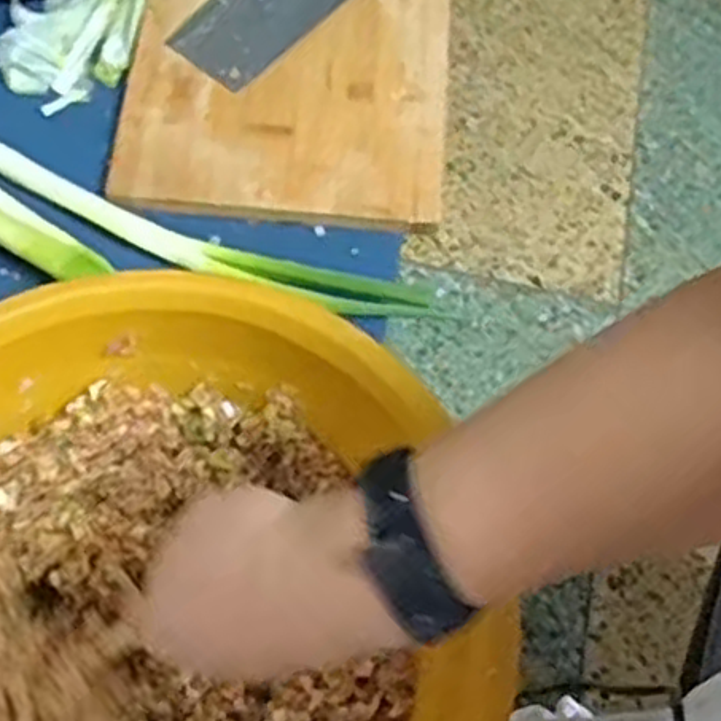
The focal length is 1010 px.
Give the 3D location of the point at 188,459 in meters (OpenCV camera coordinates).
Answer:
(-0.102, 0.059, 0.592)

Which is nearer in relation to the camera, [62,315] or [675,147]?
[62,315]

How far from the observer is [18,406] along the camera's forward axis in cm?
56.9

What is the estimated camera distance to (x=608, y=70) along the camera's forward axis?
1728 millimetres

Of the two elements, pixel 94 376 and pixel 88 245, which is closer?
pixel 94 376

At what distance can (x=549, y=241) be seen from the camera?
5.244 ft

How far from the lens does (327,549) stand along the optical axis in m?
0.370

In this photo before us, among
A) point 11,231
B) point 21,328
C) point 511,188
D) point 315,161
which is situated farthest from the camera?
point 511,188

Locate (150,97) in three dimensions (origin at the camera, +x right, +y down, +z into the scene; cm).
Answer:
(-15.8, -19.7, 74.7)

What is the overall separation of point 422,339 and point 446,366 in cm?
5.3

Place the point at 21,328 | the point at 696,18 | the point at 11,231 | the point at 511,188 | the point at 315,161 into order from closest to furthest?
the point at 21,328
the point at 11,231
the point at 315,161
the point at 511,188
the point at 696,18

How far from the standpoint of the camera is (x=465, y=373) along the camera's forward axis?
150.0cm

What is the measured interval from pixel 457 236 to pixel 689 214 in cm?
37.6

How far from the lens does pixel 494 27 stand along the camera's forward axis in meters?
1.751

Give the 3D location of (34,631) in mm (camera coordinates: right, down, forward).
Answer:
(-174, 144, 522)

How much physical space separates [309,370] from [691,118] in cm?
135.4

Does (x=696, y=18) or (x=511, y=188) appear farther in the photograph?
(x=696, y=18)

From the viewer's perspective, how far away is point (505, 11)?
176.8 cm

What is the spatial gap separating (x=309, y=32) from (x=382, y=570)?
0.532m

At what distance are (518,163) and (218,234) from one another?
104.1 centimetres

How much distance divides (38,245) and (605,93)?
127.9 centimetres

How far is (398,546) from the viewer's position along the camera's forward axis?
34.4 cm

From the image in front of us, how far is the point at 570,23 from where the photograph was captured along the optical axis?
1787 millimetres
